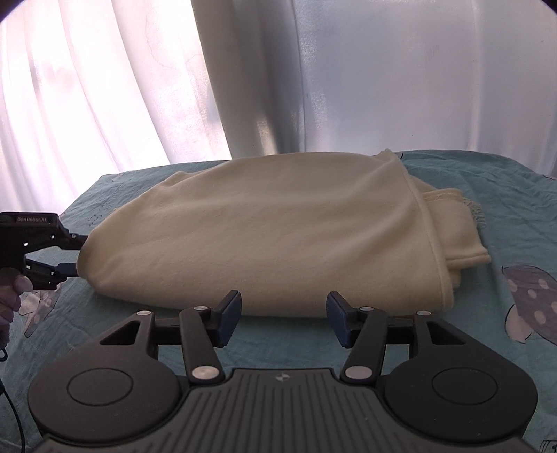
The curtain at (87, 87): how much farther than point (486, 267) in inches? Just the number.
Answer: 10.7
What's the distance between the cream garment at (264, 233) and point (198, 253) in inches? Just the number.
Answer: 2.4
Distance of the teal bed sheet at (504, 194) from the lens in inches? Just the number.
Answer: 9.4
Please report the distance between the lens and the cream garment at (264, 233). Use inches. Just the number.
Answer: 9.1
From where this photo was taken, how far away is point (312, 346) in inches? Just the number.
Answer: 6.5
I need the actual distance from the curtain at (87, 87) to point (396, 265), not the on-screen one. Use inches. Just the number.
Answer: 30.4
